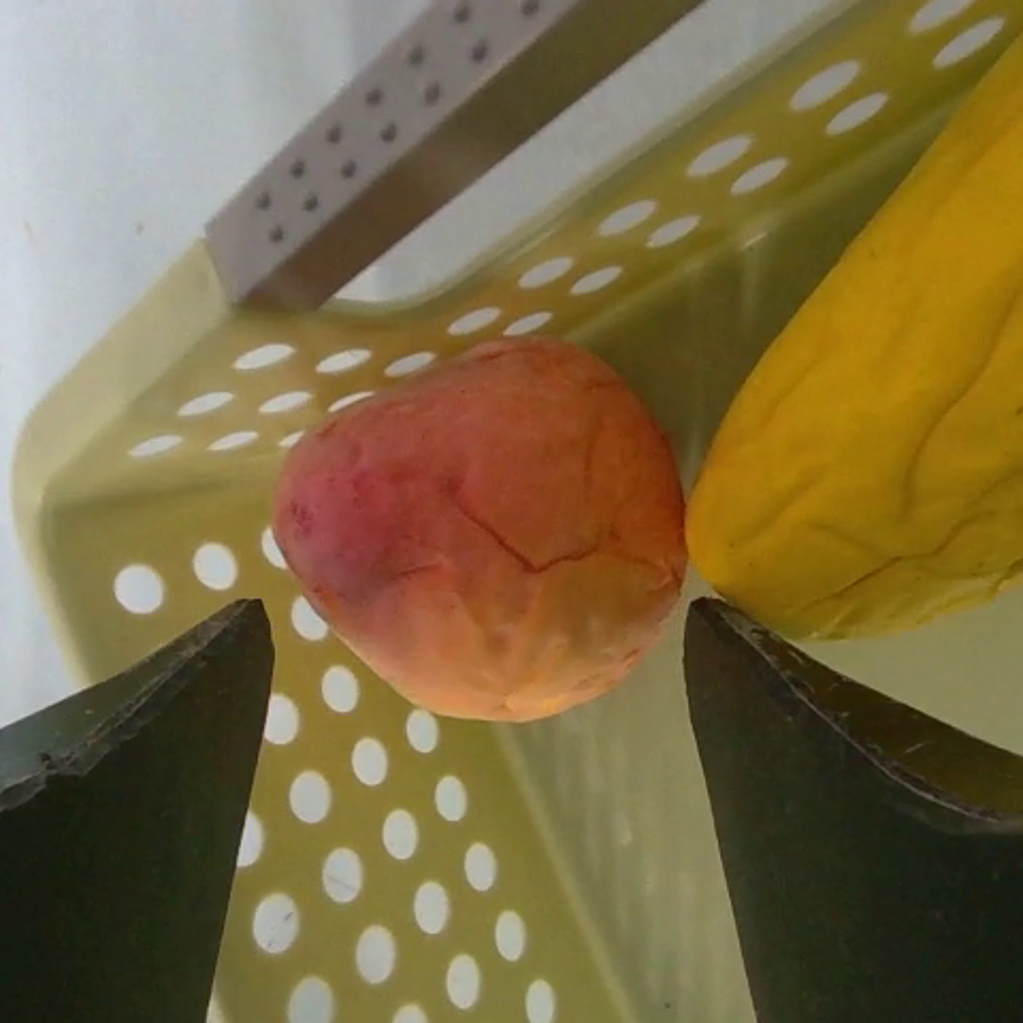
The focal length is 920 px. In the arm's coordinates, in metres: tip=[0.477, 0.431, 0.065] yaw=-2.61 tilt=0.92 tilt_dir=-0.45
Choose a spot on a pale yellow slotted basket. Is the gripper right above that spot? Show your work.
Pale yellow slotted basket: pixel (482, 879)
Spot straight below the gripper: (477, 620)
Error right in the picture ≈ -0.011 m
Error up in the picture ≈ -0.058 m
Picture right, in the arm's axes = (cos(yaw), sin(yaw)) = (cos(-2.61), sin(-2.61)) = (-0.862, -0.507)
Picture up, in the arm's axes = (-sin(yaw), cos(yaw)) = (0.507, -0.862)
Move = error right × picture right + error up × picture up = -0.011 × (-0.862, -0.507) + (-0.058) × (0.507, -0.862) = (-0.020, 0.056) m
New position = tip + move = (0.477, 0.431) + (-0.020, 0.056) = (0.457, 0.487) m
Length of the move = √((-0.020)² + 0.056²) = 0.059 m
Lined up (within 0.02 m)? 0.059 ≥ 0.02, so no
